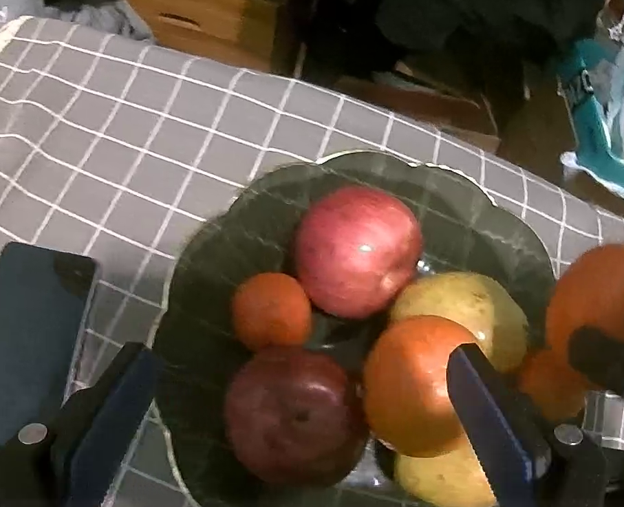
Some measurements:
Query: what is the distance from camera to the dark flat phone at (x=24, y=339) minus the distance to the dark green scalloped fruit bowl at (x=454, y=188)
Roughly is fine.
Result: -59 millimetres, approximately.
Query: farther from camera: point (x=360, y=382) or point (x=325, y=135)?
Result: Point (x=325, y=135) is further away.
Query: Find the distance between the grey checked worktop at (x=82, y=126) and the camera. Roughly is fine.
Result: About 271 millimetres.
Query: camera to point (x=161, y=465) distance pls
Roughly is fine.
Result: Estimated at 197 millimetres.
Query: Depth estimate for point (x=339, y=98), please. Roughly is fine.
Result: Point (x=339, y=98) sits about 306 millimetres away.
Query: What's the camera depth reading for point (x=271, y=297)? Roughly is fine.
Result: Estimated at 213 millimetres.
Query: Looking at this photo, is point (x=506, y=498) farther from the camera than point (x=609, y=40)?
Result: No.
